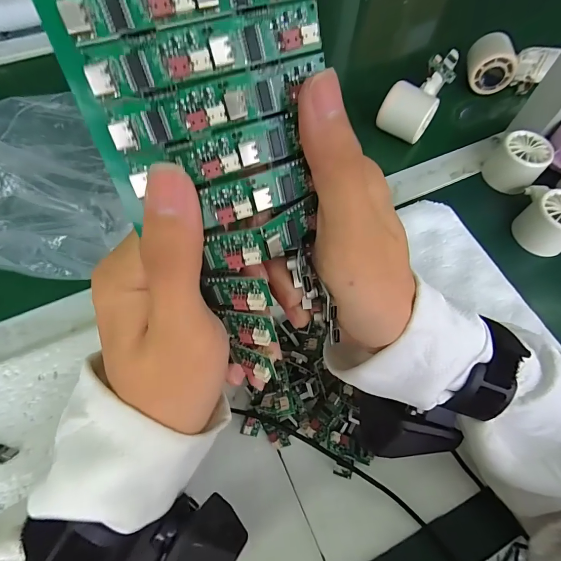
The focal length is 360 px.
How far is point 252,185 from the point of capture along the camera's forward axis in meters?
0.133

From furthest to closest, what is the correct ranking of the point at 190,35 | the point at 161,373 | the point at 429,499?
the point at 429,499, the point at 161,373, the point at 190,35

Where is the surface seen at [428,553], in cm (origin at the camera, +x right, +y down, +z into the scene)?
(10.7, 19.8, 26.0)

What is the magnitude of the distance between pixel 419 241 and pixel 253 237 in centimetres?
29.0

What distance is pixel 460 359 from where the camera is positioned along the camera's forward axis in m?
0.181

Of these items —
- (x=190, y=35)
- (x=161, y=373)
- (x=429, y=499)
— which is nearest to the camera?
(x=190, y=35)

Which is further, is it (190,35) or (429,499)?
(429,499)

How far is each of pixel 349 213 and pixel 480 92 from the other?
1.628 feet

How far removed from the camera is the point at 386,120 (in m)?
0.433

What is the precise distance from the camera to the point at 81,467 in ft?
0.455

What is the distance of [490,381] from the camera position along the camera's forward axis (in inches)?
7.48

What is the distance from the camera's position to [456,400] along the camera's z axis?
193mm

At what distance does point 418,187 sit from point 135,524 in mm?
407

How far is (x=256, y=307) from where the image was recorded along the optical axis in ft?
0.462

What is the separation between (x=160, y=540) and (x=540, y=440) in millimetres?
214

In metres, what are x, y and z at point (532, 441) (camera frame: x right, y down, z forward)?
(0.147, 0.094, 0.210)

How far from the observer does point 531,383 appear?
0.200 metres

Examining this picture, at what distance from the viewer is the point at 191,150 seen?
0.415 ft

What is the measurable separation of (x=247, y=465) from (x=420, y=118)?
40.2cm

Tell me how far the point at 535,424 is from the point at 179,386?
8.08 inches

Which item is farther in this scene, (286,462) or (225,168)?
(286,462)

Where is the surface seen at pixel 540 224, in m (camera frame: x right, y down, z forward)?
(0.264, -0.056, 0.363)
